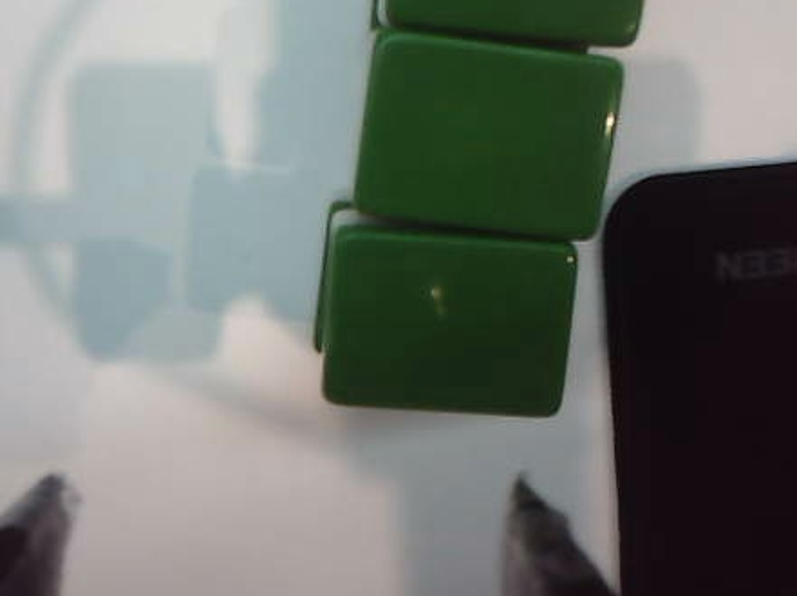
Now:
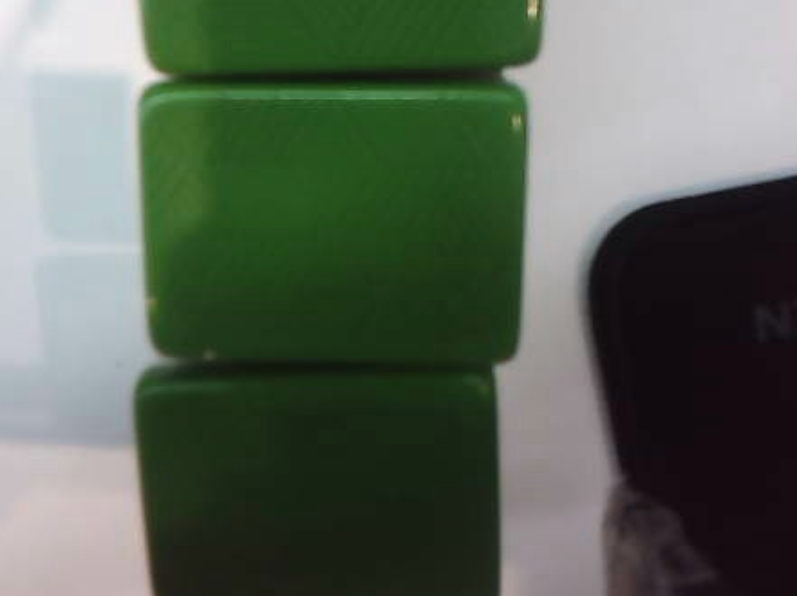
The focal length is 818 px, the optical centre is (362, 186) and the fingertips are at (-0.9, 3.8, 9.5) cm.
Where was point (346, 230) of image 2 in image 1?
[502, 139]
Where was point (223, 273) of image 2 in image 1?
[416, 159]
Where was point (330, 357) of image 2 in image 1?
[477, 224]
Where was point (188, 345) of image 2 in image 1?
[383, 207]
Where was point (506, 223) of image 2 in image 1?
[602, 147]
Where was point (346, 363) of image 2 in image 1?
[483, 231]
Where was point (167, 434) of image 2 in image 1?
[357, 268]
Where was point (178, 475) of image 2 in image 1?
[359, 298]
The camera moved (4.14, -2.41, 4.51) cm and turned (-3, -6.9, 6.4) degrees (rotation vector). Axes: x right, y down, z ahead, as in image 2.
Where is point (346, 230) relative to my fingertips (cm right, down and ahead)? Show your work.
Same point in image 1: (502, 139)
Lens distortion: small
With the camera's turn undone = (502, 139) rotated by (3, 6.9, -6.4) degrees = (598, 72)
Parallax in x = 598 − 346 = 252 px
Pixels from centre = 598 − 362 = 236 px
Depth = (focal length × move right − pixels from centre × move ahead) ÷ parallax = (818 × 4.14 − 236 × 4.51) ÷ 252 = (3386.52 − 1064.36) ÷ 252 = 2322.16 ÷ 252 = 9.2 cm
Right of the camera = (x − centre x) × depth ÷ focal length = (346 − 362) × 9.2 ÷ 818 = -0.2 cm
Down from the camera = (y − centre y) × depth ÷ focal length = (230 − 186) × 9.2 ÷ 818 = 0.5 cm
From the fingertips = (right, down, depth) − fingertips = (-0.2, 0.5, 9.2) − (-0.9, 3.8, 9.5) = (0.7, -3.3, -0.3) cm
Between the fingers? no
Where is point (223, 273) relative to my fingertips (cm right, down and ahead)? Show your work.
Same point in image 1: (416, 159)
Lens distortion: small
With the camera's turn undone = (416, 159) rotated by (3, 6.9, -6.4) degrees = (511, 104)
Parallax in x = 511 − 223 = 288 px
Pixels from centre = 511 − 362 = 149 px
Depth = (focal length × move right − pixels from centre × move ahead) ÷ parallax = (818 × 4.14 − 149 × 4.51) ÷ 288 = (3386.52 − 671.99) ÷ 288 = 2714.53 ÷ 288 = 9.4 cm
Right of the camera = (x − centre x) × depth ÷ focal length = (223 − 362) × 9.4 ÷ 818 = -1.6 cm
Down from the camera = (y − centre y) × depth ÷ focal length = (273 − 186) × 9.4 ÷ 818 = 1.0 cm
From the fingertips = (right, down, depth) − fingertips = (-1.6, 1.0, 9.4) − (-0.9, 3.8, 9.5) = (-0.7, -2.8, -0.1) cm
Between the fingers? no
